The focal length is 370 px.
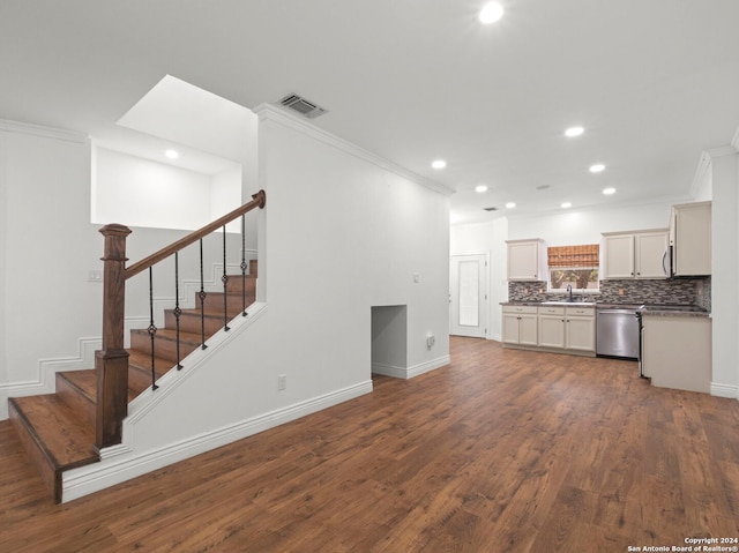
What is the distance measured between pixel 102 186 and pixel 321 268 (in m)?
2.84

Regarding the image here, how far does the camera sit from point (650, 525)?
74.2 inches

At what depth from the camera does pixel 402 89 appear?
292cm

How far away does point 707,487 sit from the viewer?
2230 millimetres

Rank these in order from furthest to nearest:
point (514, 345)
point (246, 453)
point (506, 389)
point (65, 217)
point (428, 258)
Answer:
point (514, 345) → point (428, 258) → point (506, 389) → point (65, 217) → point (246, 453)

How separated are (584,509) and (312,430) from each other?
6.57 feet

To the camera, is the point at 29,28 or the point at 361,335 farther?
the point at 361,335

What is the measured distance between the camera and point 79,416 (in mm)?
2830

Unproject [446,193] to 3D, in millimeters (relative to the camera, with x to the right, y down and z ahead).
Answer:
(1193, -1292, 5770)

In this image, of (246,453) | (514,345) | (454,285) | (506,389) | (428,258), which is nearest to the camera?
(246,453)

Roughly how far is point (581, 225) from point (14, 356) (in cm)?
850

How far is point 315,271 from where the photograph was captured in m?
3.63

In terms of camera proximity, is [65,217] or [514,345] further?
[514,345]

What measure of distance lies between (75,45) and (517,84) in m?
3.05

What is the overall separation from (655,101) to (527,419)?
9.65 ft

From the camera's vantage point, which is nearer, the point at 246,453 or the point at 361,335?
the point at 246,453

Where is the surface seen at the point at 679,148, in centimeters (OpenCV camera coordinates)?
(345, -143, 413)

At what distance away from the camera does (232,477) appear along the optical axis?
2365 mm

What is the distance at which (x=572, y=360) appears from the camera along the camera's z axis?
20.2ft

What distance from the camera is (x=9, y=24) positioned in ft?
7.17

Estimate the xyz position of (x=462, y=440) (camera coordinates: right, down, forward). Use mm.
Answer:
(739, 1304, 2953)

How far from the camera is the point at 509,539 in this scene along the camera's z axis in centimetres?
179

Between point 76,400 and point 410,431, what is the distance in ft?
8.78
